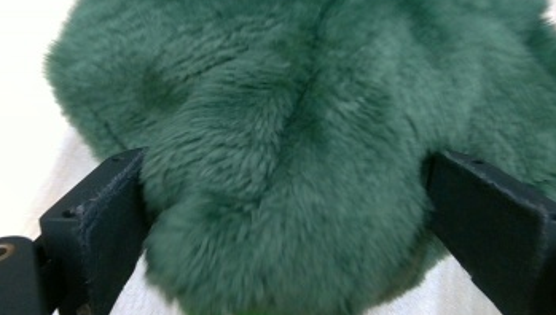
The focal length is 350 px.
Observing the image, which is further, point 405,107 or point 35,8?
point 35,8

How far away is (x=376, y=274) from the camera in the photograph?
0.234 feet

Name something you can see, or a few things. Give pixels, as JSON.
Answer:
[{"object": "plush", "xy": [305, 113]}]

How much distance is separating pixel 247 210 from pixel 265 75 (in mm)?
29

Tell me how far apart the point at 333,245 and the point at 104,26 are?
3.26 inches

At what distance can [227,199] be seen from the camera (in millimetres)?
65

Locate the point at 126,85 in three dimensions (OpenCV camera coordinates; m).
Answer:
(-0.038, -0.018, 0.084)

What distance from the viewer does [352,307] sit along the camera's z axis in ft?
0.221

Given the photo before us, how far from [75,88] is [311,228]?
0.073 meters

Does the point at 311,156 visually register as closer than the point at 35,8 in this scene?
Yes

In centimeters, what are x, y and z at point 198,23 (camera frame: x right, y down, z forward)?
(-2.1, -3.5, 8.8)

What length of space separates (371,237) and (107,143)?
7.1cm

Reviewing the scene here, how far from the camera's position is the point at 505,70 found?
9.0 centimetres

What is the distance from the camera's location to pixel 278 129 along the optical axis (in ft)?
0.228

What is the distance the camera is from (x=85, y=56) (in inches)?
3.63

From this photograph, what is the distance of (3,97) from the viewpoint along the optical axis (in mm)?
146

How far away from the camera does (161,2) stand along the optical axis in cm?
9.1
